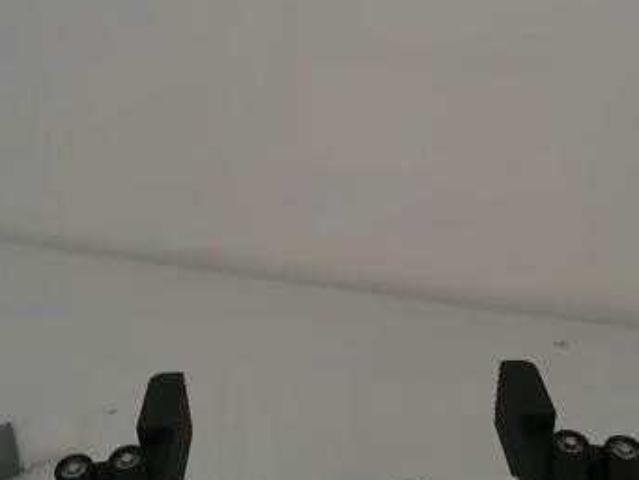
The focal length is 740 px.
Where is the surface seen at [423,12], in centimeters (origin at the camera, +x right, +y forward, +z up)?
(5.9, 41.8, 13.0)

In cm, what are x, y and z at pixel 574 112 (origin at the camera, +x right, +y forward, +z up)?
(15.0, 43.2, 7.5)

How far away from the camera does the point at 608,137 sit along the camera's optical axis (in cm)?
43.5

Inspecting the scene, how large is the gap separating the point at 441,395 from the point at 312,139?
0.181 meters

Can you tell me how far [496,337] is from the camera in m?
0.443

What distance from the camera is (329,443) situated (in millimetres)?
362

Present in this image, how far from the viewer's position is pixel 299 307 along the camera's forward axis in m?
0.458

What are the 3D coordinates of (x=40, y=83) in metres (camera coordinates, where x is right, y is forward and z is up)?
(-0.188, 0.490, 0.106)

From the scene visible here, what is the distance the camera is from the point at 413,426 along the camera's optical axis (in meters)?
0.375

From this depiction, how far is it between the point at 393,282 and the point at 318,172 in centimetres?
9.3

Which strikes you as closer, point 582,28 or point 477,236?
point 582,28

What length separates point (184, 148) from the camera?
495 millimetres

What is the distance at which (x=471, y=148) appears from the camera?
45.5 centimetres

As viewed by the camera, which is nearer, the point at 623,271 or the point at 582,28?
the point at 582,28

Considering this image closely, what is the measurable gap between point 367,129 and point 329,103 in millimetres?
29

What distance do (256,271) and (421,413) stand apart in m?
0.178

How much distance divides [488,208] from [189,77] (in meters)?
0.209

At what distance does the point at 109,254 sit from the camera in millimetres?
539

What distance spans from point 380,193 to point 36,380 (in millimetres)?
237

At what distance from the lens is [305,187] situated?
49.3 cm

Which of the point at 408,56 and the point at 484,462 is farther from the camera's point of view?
the point at 408,56
